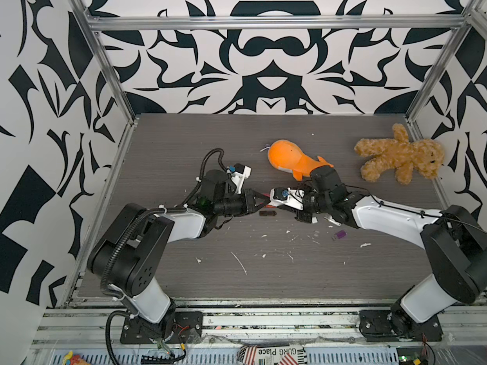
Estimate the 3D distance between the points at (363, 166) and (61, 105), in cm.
94.7
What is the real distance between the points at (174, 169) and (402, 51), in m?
0.88
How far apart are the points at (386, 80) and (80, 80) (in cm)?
107.9
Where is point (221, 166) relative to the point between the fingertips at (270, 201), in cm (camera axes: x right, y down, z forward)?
-13.9, -10.6, -3.0
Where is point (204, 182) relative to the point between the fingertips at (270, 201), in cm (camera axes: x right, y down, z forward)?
-16.6, -7.4, -15.1
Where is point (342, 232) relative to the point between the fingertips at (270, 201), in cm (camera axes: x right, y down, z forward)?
22.4, 10.2, 3.8
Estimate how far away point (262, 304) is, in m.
0.81
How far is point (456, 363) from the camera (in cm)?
70.8
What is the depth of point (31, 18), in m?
0.73
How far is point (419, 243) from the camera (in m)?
0.52
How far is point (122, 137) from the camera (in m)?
1.22
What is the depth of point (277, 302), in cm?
81.1
